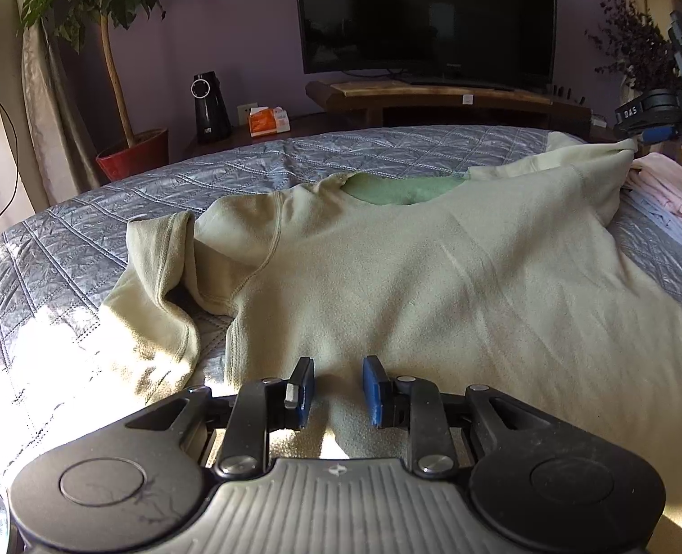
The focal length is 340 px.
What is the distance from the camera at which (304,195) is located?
0.998 feet

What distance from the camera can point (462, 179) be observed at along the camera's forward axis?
337 millimetres

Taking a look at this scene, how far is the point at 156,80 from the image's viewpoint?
1010 mm

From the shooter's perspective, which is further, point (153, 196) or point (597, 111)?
point (597, 111)

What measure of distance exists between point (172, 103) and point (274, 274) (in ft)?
4.177

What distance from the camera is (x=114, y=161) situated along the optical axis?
2.547ft

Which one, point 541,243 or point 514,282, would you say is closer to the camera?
point 514,282

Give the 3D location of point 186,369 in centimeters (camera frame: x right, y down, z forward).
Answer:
(-8.7, 5.1, 16.9)

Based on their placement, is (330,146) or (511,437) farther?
(330,146)

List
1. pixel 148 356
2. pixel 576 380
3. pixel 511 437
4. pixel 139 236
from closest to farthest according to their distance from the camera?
1. pixel 511 437
2. pixel 576 380
3. pixel 148 356
4. pixel 139 236

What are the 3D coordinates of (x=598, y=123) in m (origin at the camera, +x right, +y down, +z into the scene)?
(1.462, -0.884, 1.327)

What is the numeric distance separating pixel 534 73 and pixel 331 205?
4.516 feet

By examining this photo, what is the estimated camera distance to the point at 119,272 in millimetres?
259

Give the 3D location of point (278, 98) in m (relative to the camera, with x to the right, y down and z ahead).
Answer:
(-0.248, -0.719, 1.200)

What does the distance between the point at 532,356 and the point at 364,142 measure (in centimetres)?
38.7

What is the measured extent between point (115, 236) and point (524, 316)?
0.393 meters

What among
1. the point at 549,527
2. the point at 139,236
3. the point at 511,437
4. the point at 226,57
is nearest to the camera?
the point at 549,527

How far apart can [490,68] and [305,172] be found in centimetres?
112.9

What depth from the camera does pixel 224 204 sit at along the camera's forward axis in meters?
0.289

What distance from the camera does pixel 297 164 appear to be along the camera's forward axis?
15.90 inches

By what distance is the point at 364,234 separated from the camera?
257 millimetres

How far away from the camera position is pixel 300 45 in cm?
108.6

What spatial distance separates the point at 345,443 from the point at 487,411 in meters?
0.077
